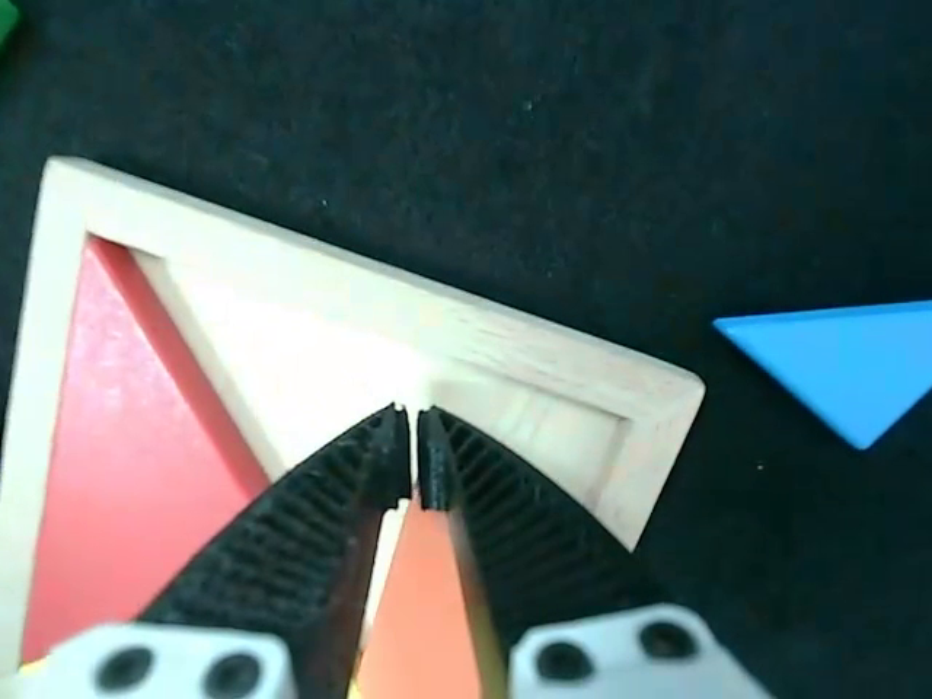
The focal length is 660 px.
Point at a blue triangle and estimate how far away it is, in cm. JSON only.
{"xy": [838, 364], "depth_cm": 11.5}
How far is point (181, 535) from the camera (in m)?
0.138
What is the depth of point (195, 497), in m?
0.136
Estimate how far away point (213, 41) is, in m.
0.116
